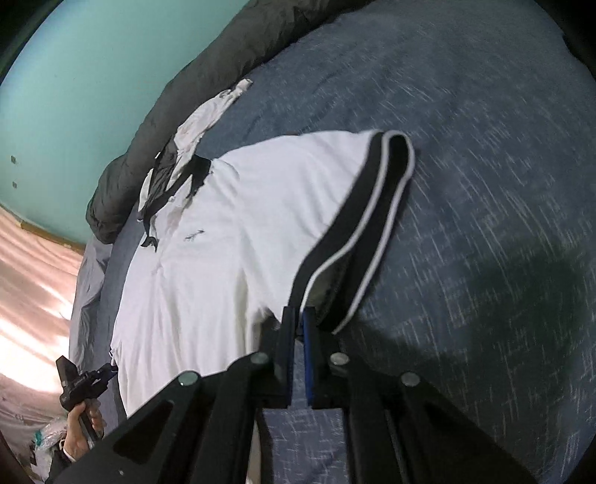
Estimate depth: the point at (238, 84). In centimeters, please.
Around 48.9 cm
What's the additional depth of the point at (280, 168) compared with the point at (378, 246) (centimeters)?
Around 7.3 cm
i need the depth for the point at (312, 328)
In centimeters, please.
Around 9.8 cm
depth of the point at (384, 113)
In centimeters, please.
Around 16.0 cm
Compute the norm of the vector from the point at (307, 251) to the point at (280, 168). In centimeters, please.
Around 9.6 cm
